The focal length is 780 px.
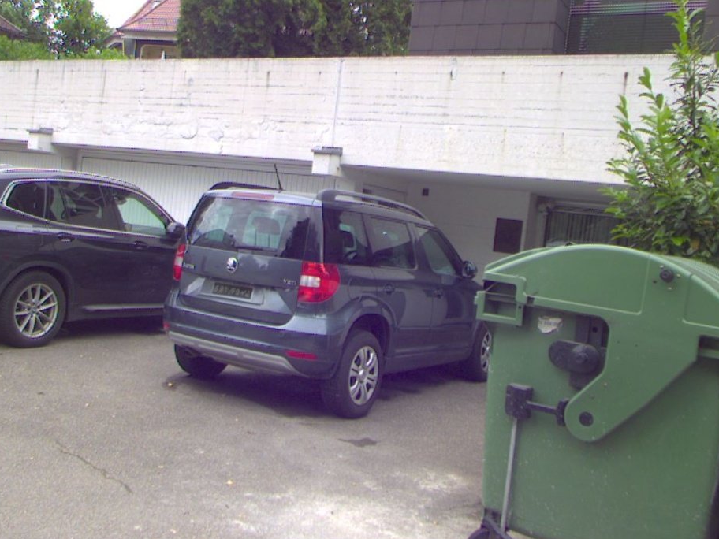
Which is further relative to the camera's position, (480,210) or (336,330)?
(480,210)

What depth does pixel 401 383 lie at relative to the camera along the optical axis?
767 cm

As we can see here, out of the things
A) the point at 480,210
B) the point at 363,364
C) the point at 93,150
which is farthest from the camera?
the point at 93,150

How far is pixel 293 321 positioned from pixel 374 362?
33.9 inches

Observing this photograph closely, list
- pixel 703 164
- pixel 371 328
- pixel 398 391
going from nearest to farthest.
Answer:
pixel 703 164, pixel 371 328, pixel 398 391

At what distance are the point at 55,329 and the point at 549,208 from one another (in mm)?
7224

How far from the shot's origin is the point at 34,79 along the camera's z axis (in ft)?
41.0

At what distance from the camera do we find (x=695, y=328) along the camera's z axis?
292 centimetres

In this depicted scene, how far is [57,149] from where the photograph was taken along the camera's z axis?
12.4 metres

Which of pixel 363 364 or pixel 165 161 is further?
pixel 165 161

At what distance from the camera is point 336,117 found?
989cm

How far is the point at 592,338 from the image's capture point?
312 cm

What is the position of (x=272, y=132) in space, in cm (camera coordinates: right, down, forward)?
(-118, -177, 1035)

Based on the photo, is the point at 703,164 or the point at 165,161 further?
the point at 165,161

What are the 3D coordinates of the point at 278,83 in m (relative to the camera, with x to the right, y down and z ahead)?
(-1.10, -2.40, 10.34)

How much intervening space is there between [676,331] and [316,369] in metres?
3.09

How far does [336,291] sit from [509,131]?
13.4 feet

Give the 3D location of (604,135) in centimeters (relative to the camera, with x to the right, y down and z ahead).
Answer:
(258, -138, 847)

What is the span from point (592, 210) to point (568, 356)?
854 centimetres

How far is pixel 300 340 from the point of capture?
5.57 m

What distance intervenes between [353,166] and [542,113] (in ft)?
7.83

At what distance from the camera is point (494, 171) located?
9005 mm

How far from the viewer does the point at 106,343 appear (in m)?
7.80
